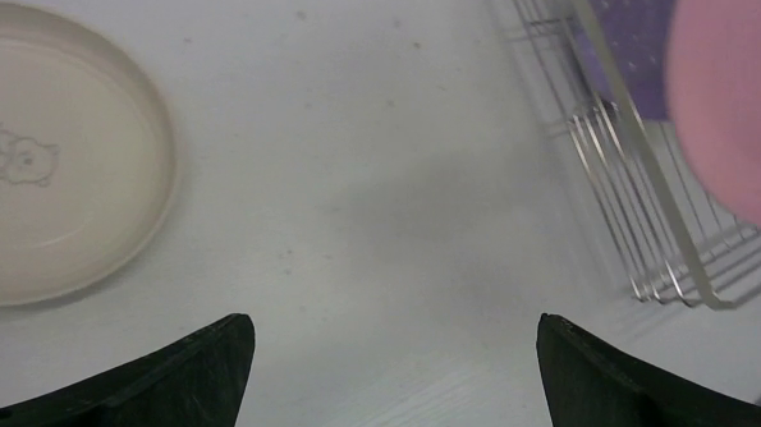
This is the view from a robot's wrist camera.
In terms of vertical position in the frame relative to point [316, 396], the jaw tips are further up.
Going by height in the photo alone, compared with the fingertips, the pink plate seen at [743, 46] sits higher.
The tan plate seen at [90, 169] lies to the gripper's left.
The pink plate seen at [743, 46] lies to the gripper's right.
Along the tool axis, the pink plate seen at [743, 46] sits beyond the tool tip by 152 mm.
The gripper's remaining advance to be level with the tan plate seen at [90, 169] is 185 mm.
